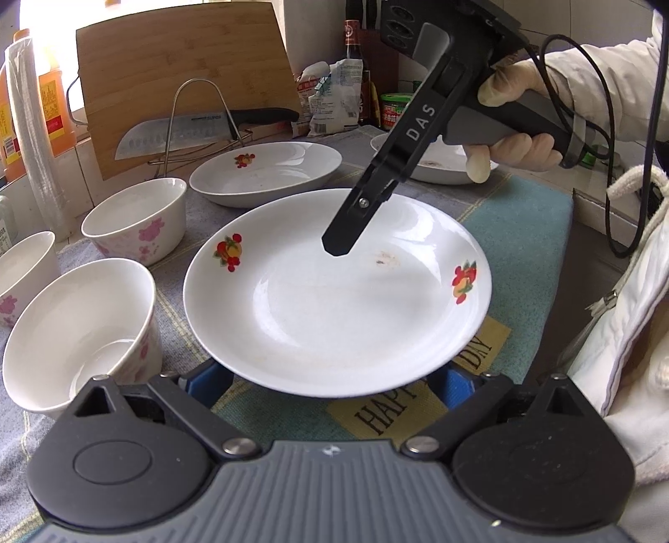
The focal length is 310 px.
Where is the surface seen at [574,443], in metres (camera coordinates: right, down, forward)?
(0.054, 0.036, 0.046)

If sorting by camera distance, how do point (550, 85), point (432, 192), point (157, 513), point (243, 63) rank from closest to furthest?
point (157, 513) → point (550, 85) → point (432, 192) → point (243, 63)

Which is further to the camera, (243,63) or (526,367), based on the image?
(243,63)

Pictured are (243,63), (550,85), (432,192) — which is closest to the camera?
(550,85)

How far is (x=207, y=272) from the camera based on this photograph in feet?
0.564

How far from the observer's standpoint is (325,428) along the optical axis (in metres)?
0.138

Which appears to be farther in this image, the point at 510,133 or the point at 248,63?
the point at 248,63

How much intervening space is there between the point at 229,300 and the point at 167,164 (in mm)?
307

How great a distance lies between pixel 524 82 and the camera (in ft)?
0.477

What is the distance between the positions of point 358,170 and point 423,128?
0.278 metres

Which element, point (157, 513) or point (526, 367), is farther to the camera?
point (526, 367)

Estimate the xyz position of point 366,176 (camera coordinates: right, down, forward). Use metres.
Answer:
(0.018, -0.051, 0.147)

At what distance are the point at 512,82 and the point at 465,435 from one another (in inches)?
7.86

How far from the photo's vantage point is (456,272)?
16.9 cm

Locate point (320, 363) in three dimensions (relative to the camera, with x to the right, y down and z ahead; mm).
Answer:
(-5, 41, 149)

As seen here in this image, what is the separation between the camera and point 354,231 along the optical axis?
0.161 meters

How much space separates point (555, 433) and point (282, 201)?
0.214 m

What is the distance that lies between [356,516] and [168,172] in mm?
483

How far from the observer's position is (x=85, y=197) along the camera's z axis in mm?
361

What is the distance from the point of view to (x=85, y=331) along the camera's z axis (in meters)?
0.154

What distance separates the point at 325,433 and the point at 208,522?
0.353 feet

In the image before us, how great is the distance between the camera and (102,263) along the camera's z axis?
0.516 ft

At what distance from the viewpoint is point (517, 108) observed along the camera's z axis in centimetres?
15.6
